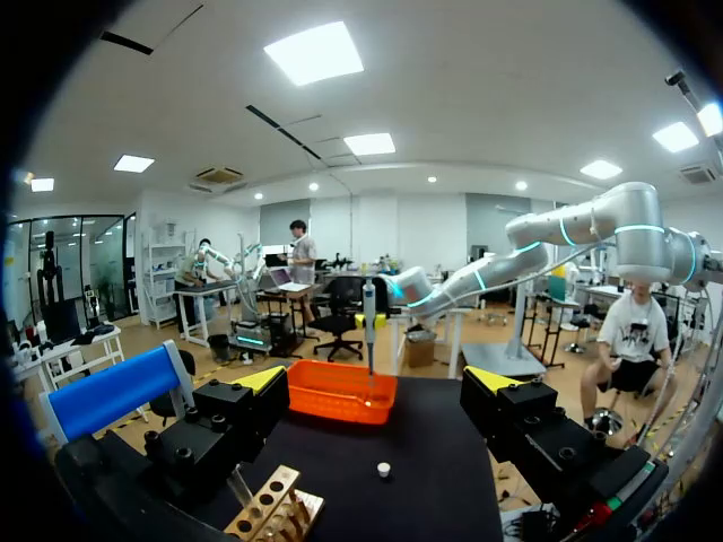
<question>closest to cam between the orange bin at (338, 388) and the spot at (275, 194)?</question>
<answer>The orange bin at (338, 388).</answer>
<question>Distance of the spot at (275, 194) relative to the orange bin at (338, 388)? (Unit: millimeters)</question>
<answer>About 5306 mm.</answer>
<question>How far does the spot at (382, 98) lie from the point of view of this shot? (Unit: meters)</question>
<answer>About 1.792 m.</answer>
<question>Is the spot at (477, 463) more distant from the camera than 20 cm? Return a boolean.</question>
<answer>True</answer>
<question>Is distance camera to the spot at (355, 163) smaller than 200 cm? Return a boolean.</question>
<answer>False</answer>
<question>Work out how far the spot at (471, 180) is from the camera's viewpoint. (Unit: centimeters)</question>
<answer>About 397.7 cm.</answer>
